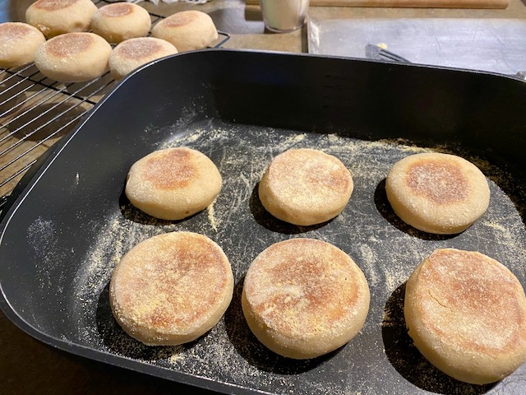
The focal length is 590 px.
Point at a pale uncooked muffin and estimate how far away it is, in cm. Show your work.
Position in the image: (304, 298)
Edge pixels: (243, 293), (368, 303)
Apparent size = √((368 - 243)² + (303 - 293)²) = 125 px
Real size ≈ 8.9 cm
Distance = focal length · real size / apparent size = 590 · 8.9 / 125 = 42.0 cm
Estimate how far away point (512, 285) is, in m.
0.428
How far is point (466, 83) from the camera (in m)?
0.511
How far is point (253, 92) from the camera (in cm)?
55.6
